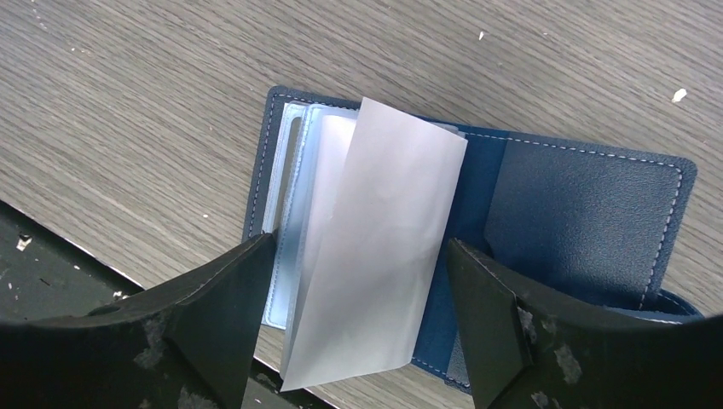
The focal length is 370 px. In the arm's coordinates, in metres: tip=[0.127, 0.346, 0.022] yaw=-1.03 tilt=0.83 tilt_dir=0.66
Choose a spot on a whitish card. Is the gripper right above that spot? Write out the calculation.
Whitish card: pixel (384, 256)
Going straight down, the gripper lands at: (356, 247)
Gap right in the picture ≈ 0.013 m
Gap up in the picture ≈ 0.000 m
Picture right, in the arm's axes = (cos(yaw), sin(yaw)) = (cos(-1.03), sin(-1.03)) = (0.515, -0.857)
Picture up, in the arm's axes = (-sin(yaw), cos(yaw)) = (0.857, 0.515)
Move = gap right · picture right + gap up · picture up = 0.013 · (0.515, -0.857) + 0.000 · (0.857, 0.515) = (0.007, -0.011) m
New position = tip + move = (0.127, 0.346) + (0.007, -0.011) = (0.134, 0.335) m
Length of the move = √(0.007² + (-0.011)²) = 0.013 m
Lined up (within 0.02 m)? 0.013 < 0.02, so yes
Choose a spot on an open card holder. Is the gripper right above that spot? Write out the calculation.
Open card holder: pixel (580, 214)
Going straight down, the gripper lands at: (356, 247)
Gap right in the picture ≈ 0.080 m
Gap up in the picture ≈ 0.016 m
Picture right, in the arm's axes = (cos(yaw), sin(yaw)) = (cos(-1.03), sin(-1.03)) = (0.515, -0.857)
Picture up, in the arm's axes = (-sin(yaw), cos(yaw)) = (0.857, 0.515)
Move = gap right · picture right + gap up · picture up = 0.080 · (0.515, -0.857) + 0.016 · (0.857, 0.515) = (0.055, -0.060) m
New position = tip + move = (0.127, 0.346) + (0.055, -0.060) = (0.182, 0.286) m
Length of the move = √(0.055² + (-0.060)²) = 0.081 m
Lined up (within 0.02 m)? 0.081 ≥ 0.02, so no
